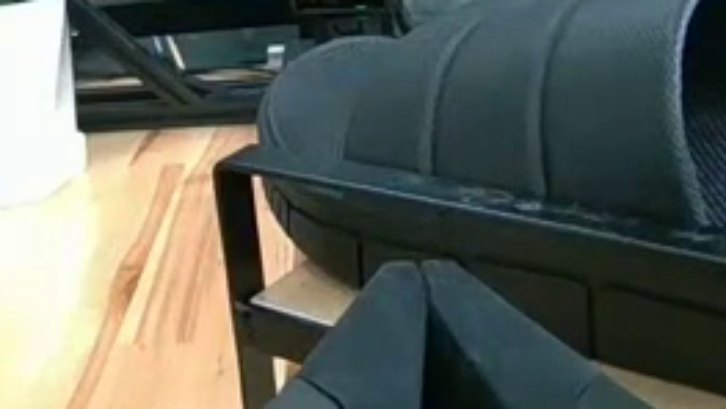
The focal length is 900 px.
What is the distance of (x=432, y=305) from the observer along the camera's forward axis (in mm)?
91

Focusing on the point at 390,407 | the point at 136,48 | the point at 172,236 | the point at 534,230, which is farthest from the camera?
the point at 136,48

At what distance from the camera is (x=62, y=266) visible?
0.535 meters

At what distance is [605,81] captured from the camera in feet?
0.485

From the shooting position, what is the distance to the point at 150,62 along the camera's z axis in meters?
0.745

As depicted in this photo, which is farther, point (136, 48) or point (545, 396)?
point (136, 48)

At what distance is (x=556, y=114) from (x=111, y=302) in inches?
15.28

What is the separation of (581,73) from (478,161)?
27 millimetres

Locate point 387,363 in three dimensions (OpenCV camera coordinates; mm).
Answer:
(2, 13, 77)

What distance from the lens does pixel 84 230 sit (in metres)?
0.583

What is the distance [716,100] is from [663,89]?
0.067 meters

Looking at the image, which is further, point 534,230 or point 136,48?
point 136,48

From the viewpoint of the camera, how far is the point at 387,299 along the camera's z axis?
0.092 metres

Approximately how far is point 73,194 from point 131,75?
21.1cm

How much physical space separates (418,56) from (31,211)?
489 mm

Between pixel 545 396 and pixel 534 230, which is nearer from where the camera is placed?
pixel 545 396

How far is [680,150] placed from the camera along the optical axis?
0.465 ft

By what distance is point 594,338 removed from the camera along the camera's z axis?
163 mm

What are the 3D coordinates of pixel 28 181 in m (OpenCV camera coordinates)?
(-0.237, -0.017, 0.629)

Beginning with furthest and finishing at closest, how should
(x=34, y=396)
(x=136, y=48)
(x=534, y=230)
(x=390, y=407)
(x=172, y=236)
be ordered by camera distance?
(x=136, y=48), (x=172, y=236), (x=34, y=396), (x=534, y=230), (x=390, y=407)

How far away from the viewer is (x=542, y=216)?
0.512ft

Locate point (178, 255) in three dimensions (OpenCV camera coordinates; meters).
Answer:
(-0.112, 0.030, 0.544)
